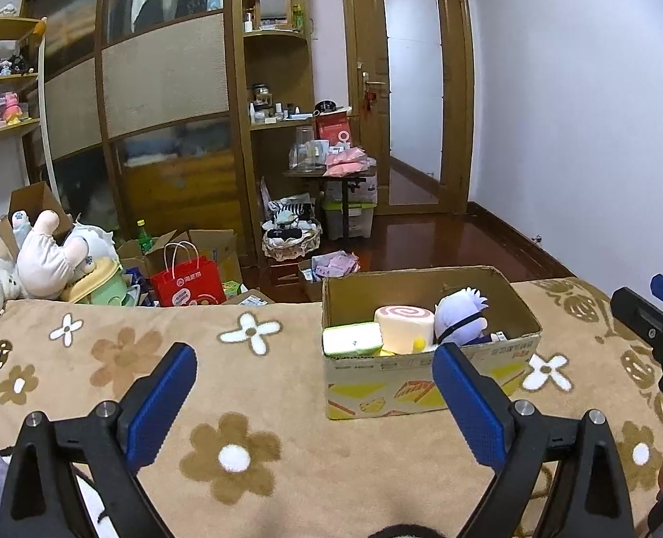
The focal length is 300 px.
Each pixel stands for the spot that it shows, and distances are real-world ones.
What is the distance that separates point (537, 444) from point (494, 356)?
242 mm

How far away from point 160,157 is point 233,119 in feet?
1.46

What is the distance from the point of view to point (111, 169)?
109.7 cm

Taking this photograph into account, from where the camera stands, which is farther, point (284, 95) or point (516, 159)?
point (516, 159)

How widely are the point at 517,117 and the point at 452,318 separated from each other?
1.76m

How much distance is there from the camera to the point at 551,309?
42.9cm

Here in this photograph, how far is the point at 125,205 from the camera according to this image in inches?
49.10

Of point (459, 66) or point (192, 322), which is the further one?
point (459, 66)

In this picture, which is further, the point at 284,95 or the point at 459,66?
the point at 459,66

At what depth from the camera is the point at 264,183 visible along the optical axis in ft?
4.85

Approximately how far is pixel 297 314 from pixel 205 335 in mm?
154

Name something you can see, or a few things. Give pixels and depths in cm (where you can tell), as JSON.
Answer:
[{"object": "red bag", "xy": [187, 280], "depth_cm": 90.5}, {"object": "tan flowered blanket", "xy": [271, 429], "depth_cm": 29.7}, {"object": "cardboard box", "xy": [426, 378]}]

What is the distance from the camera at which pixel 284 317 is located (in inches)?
18.42

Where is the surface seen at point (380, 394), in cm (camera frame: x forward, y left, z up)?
(28.4, -5.1, -12.8)

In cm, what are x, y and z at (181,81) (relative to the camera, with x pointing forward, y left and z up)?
(97.2, 63.8, 81.4)

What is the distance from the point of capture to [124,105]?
3.155ft

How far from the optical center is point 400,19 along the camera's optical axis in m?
1.41

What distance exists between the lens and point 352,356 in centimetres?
25.5
